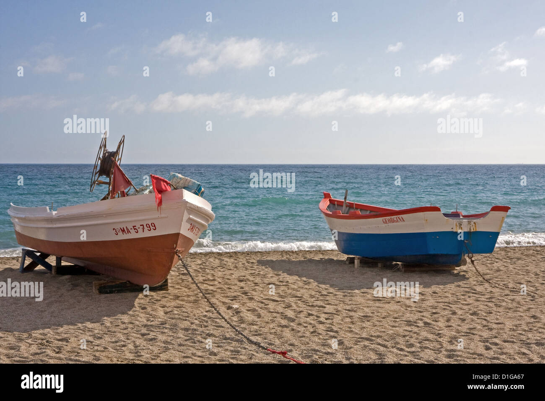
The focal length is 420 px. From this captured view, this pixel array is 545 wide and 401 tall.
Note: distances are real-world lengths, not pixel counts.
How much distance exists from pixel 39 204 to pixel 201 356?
25.7 meters

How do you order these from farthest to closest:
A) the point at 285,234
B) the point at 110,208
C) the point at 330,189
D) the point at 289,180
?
the point at 289,180 → the point at 330,189 → the point at 285,234 → the point at 110,208

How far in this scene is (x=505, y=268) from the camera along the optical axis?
10000mm

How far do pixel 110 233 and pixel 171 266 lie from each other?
1.15 meters

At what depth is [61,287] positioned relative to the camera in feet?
25.8

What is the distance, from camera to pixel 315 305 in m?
6.87

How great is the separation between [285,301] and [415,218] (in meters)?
3.47

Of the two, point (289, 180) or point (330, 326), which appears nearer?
point (330, 326)

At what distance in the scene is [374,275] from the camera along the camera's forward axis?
9.23 m

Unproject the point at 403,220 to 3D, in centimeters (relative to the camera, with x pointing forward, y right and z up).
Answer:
(898, 279, -43)

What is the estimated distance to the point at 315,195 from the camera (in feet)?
102

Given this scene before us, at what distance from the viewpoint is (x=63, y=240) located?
25.8ft

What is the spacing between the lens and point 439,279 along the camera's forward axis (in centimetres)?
872

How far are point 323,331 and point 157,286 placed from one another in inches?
137

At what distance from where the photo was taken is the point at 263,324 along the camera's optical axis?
596cm

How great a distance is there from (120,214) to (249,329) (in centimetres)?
282

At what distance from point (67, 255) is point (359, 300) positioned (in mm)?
5519

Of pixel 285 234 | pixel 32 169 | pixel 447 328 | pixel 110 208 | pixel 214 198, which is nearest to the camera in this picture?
pixel 447 328

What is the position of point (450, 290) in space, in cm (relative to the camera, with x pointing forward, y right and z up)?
(780, 331, -167)

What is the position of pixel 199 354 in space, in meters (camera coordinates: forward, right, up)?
(4.84, -0.84, -1.77)

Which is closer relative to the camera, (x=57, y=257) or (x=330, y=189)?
(x=57, y=257)

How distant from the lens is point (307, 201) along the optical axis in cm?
2727

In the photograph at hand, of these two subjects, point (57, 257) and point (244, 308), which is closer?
point (244, 308)
